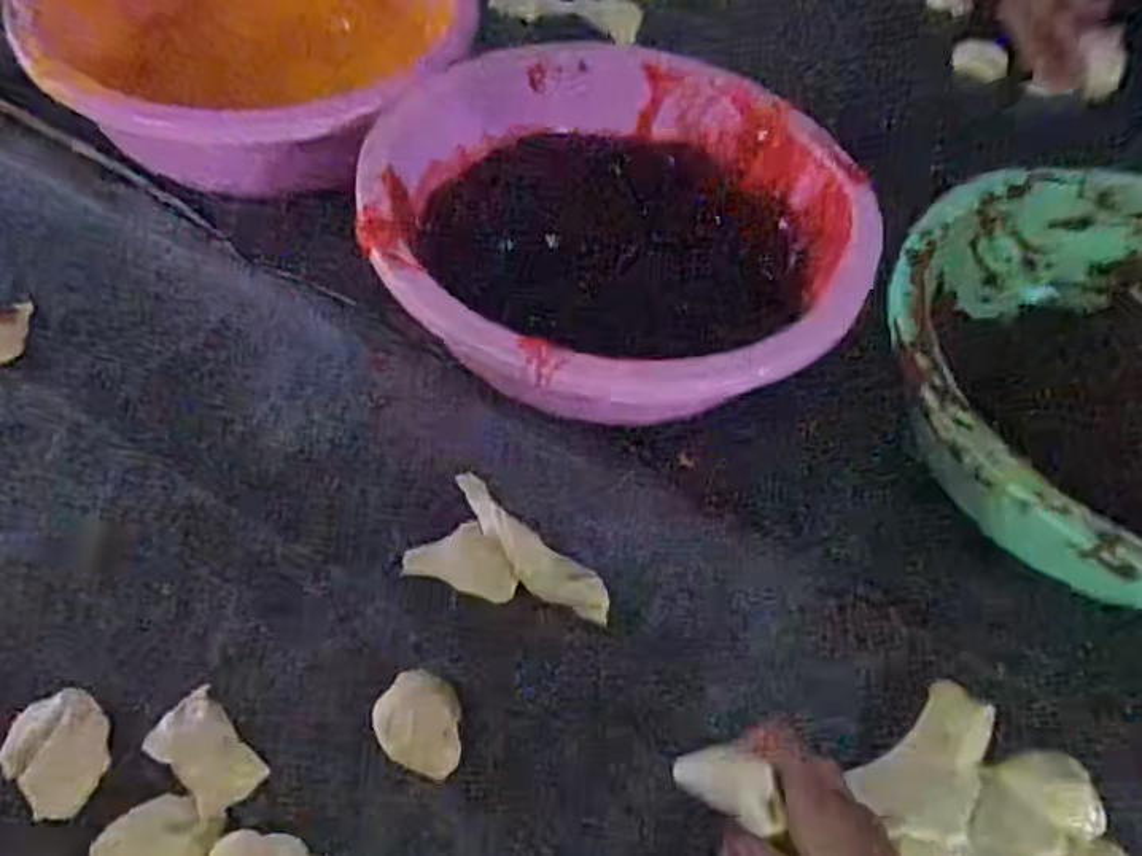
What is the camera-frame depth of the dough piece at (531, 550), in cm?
57.7
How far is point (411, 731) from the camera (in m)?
0.494
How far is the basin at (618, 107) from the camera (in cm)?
67.0
